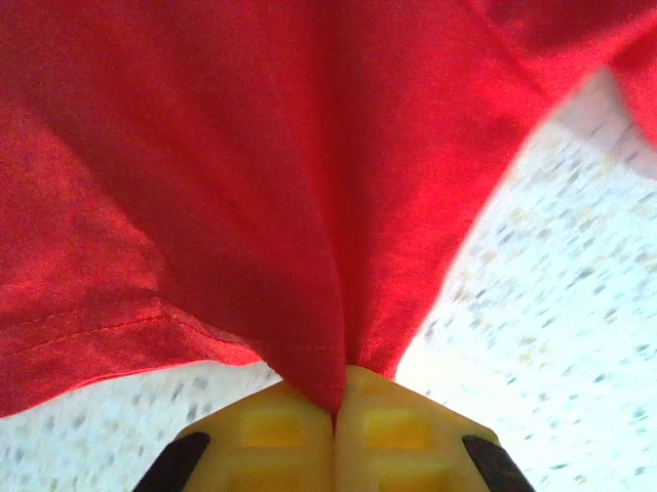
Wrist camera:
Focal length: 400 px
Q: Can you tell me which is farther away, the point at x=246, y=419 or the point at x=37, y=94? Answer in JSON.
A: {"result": "point at x=37, y=94"}
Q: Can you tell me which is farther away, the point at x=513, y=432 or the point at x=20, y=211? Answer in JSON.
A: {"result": "point at x=513, y=432"}
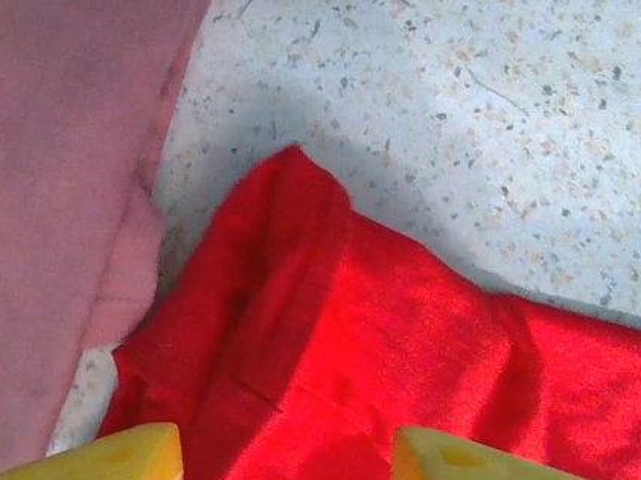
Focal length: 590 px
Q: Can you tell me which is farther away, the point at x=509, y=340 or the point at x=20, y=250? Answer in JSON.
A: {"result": "point at x=509, y=340"}
